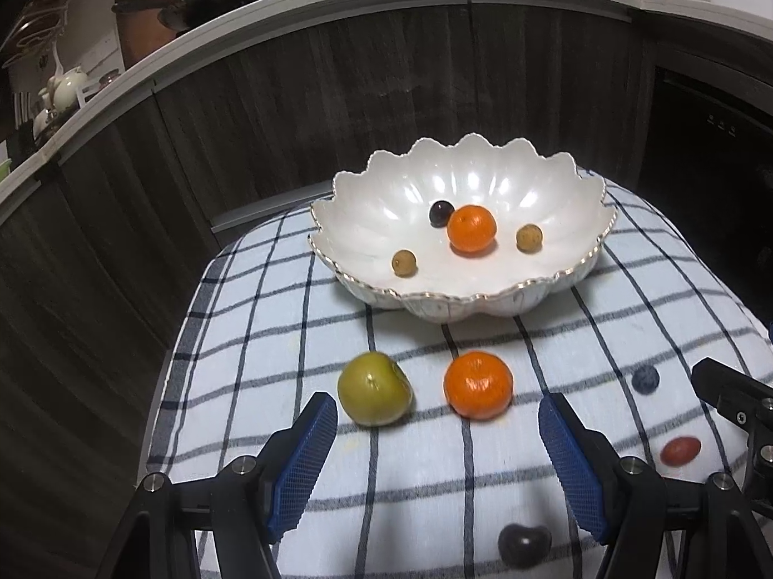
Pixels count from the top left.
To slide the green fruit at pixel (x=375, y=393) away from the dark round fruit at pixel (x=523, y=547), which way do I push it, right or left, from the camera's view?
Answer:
left
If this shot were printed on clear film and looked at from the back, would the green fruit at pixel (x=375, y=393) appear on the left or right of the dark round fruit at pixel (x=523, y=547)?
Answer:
right
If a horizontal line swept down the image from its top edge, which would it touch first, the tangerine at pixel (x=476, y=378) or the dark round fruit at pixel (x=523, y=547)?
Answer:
the tangerine
